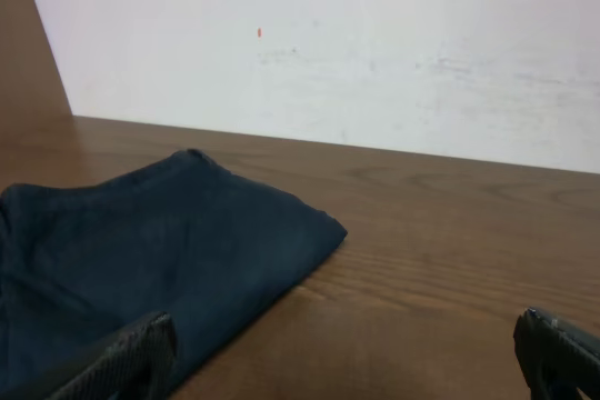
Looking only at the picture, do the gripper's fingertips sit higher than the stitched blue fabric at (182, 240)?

no

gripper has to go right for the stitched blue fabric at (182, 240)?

no

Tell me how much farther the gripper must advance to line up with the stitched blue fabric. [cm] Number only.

18.9

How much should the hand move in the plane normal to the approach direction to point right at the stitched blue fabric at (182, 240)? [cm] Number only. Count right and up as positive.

(-14.0, -9.4)

